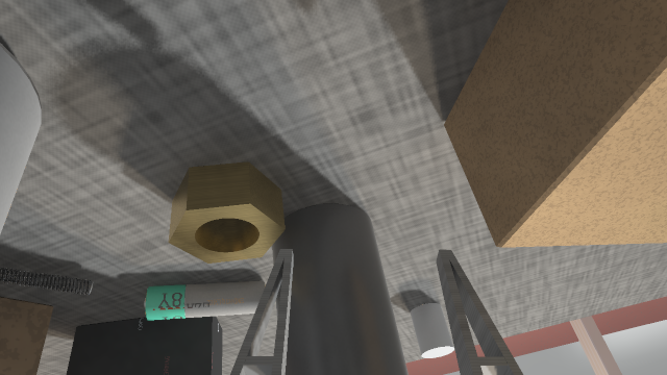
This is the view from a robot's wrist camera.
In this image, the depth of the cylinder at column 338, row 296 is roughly 142 millimeters.
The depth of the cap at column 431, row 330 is 247 millimeters.
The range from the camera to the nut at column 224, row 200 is 131 millimeters.
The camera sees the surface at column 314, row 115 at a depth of 130 millimeters.
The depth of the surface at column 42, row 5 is 94 millimeters.
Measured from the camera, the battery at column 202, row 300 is 190 millimeters away.
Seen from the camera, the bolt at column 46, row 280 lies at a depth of 164 millimeters.
